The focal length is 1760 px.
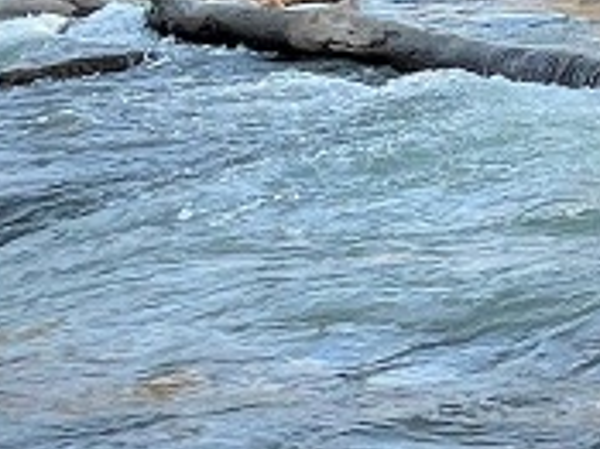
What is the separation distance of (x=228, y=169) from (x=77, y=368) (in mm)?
4261

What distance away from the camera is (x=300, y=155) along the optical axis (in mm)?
12026

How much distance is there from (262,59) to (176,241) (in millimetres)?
6936

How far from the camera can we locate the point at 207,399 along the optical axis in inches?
276

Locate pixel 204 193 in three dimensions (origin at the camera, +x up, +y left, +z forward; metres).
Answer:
(0.19, 0.57, 11.17)

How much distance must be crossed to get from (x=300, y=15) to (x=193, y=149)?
4.61m

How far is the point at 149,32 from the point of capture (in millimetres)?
19159

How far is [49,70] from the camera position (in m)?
15.9

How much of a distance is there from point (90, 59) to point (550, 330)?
9.29 meters

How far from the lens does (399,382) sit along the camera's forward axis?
7099 mm

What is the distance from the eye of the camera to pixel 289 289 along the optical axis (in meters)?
8.76

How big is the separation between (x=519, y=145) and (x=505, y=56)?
3.07 m

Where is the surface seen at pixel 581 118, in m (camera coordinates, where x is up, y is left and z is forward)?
(0.75, -1.96, 12.31)

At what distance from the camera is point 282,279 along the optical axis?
8.99 metres

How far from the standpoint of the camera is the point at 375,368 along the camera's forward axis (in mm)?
7311

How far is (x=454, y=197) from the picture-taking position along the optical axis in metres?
10.6

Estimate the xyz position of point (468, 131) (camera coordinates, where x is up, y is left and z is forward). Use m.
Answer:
(0.65, -1.16, 12.31)

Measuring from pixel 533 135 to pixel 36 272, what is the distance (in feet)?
12.4
